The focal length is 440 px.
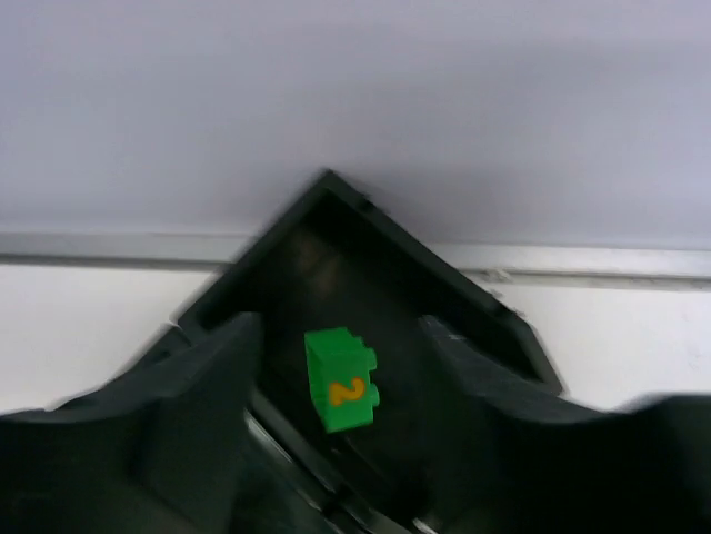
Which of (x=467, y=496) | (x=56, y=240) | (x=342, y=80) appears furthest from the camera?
(x=56, y=240)

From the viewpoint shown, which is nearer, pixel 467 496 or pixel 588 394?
pixel 467 496

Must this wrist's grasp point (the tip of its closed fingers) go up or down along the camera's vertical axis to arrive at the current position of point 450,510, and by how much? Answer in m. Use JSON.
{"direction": "down", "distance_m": 0.034}

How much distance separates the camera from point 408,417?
0.268 m

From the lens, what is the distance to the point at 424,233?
12.25 inches

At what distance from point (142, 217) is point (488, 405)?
12.28 inches

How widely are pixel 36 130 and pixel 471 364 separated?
251mm

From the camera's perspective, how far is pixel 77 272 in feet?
1.099

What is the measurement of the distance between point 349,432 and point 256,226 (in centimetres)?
15.7

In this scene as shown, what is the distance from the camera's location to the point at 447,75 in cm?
16.9

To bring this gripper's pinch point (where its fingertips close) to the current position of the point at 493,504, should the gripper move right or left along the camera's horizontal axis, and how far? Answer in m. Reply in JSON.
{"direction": "right", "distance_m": 0.028}

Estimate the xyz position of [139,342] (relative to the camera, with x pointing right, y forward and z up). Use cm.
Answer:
(-15.1, 30.9, -4.9)

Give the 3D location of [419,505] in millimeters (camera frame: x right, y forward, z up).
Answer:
(35, 217, -117)

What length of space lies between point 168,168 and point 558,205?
23.2cm

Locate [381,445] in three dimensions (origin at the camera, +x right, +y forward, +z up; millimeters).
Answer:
(19, 266, -105)

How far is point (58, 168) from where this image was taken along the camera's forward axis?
10.40 inches

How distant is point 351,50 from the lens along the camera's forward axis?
0.529 ft

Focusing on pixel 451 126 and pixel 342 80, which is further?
pixel 451 126

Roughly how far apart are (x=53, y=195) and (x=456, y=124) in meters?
0.275

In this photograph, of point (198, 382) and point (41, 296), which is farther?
point (41, 296)

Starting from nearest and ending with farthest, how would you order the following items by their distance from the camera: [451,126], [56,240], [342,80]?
[342,80]
[451,126]
[56,240]

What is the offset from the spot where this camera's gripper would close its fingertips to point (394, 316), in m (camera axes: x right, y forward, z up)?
(0.035, 0.137, -0.011)

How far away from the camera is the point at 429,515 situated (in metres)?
0.212

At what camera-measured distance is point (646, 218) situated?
0.261 m

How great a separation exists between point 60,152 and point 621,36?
0.913 ft

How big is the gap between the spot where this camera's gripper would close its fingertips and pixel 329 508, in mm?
95

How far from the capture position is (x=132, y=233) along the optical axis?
345 mm
